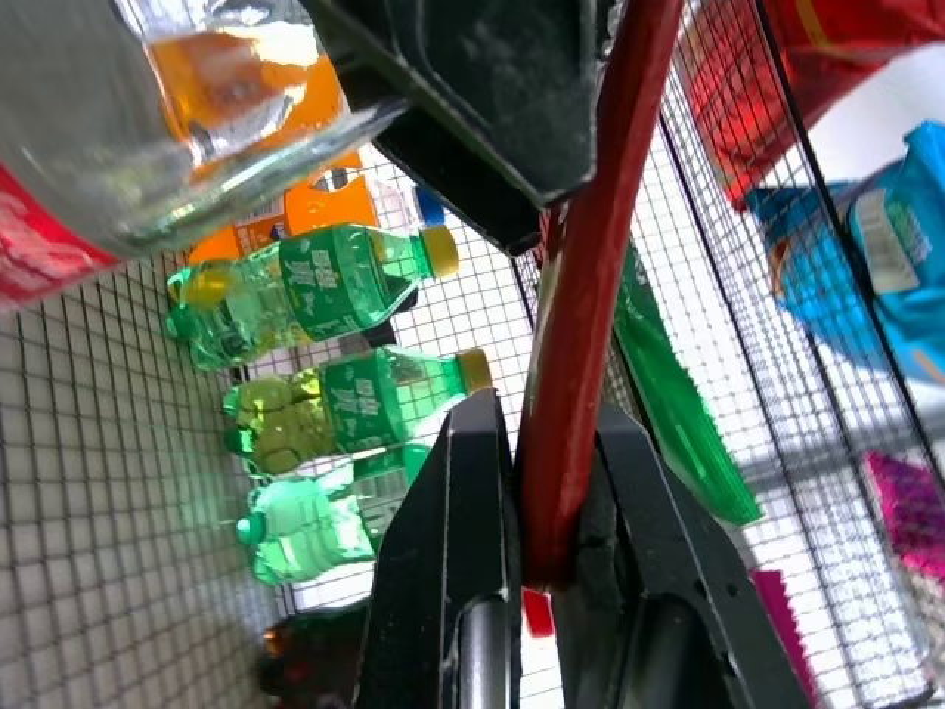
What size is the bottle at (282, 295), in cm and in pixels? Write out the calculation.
Real size ≈ 16.3 cm
Opposite edges: (167, 328), (455, 247)
Size in pixels = √((455 - 167)² + (328 - 247)²) = 299 px
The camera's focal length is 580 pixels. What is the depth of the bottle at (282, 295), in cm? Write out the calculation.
Distance from the camera = focal length · real size / size in pixels = 580 · 16.3 / 299 = 31.6 cm
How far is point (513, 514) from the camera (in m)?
0.070
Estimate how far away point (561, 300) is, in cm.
6.5
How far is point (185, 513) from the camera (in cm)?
27.4
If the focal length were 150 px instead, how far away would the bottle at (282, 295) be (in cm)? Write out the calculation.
Distance from the camera = focal length · real size / size in pixels = 150 · 16.3 / 299 = 8.2 cm
